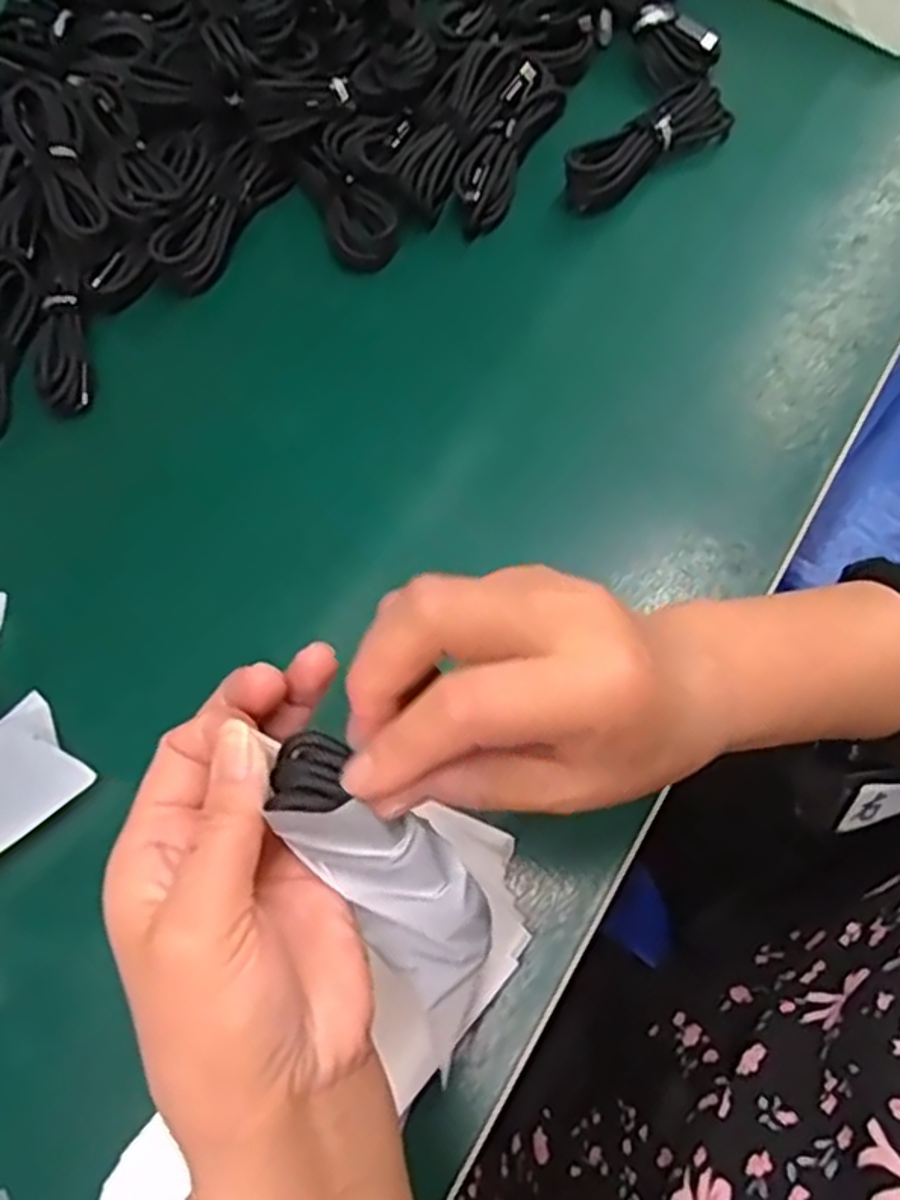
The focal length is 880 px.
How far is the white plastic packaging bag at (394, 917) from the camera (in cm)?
27.1
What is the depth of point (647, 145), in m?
0.49
